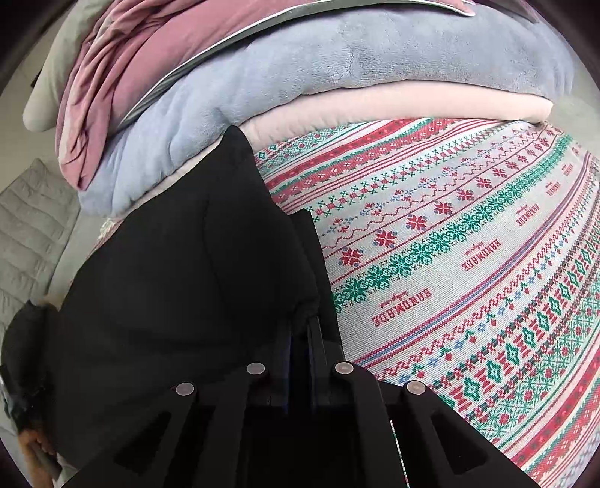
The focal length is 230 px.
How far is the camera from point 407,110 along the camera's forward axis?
0.179m

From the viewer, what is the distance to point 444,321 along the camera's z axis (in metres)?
0.109

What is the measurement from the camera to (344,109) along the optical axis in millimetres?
197

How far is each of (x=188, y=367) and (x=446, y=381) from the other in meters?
0.157

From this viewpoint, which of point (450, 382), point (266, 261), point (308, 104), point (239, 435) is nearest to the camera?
point (239, 435)

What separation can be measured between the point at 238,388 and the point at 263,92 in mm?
246

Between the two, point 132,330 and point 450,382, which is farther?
point 132,330

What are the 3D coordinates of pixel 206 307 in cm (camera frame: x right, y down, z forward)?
(-6.5, 3.2, 14.5)

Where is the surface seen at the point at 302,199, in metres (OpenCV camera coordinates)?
(0.001, -0.050, 0.183)

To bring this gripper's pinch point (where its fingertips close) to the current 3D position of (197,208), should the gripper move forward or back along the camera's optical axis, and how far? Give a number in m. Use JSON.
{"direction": "forward", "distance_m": 0.060}

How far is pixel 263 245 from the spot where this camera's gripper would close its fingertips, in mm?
55

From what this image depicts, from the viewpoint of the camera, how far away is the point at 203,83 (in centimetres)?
19.4

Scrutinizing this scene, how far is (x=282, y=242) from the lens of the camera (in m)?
0.138

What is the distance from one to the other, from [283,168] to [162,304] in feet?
0.525

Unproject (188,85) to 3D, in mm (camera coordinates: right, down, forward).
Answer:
(-142, -221, 201)

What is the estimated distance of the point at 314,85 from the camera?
6.98 inches

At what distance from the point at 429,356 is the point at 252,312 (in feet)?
0.344

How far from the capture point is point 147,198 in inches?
11.40

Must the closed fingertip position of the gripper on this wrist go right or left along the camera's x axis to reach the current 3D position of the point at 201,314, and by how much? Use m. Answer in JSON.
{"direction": "left", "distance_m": 0.069}

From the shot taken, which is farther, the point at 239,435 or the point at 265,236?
the point at 265,236

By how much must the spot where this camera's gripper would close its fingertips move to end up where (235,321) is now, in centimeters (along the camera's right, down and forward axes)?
(-4.2, 0.1, 0.6)

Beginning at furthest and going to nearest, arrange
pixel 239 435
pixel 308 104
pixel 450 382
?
pixel 308 104, pixel 450 382, pixel 239 435

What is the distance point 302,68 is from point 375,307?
21.9cm

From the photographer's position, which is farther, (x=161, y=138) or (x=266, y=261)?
(x=161, y=138)

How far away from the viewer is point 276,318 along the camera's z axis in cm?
12.5

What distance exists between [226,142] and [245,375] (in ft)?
0.753

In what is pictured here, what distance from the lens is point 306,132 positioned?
0.225 meters
